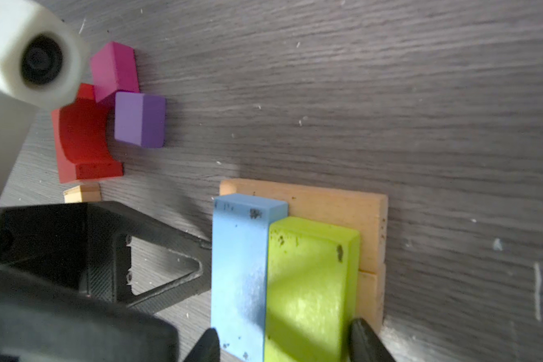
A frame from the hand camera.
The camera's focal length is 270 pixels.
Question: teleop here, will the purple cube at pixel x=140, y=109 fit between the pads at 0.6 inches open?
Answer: No.

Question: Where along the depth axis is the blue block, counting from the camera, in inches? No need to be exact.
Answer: 4

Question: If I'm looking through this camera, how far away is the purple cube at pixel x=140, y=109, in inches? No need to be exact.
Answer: 6

